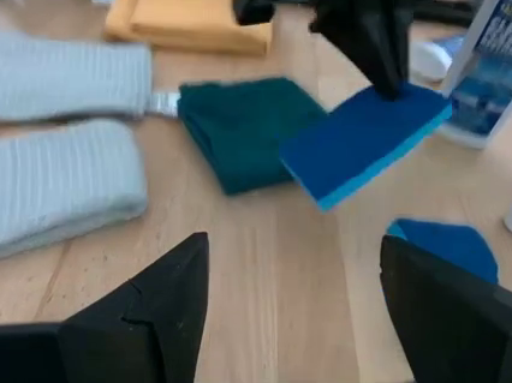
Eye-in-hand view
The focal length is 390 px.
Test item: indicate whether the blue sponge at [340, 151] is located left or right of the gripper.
right

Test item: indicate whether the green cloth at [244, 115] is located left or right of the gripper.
left

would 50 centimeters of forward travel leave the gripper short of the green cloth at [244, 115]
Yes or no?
no

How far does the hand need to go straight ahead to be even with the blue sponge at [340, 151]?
15.4 centimeters

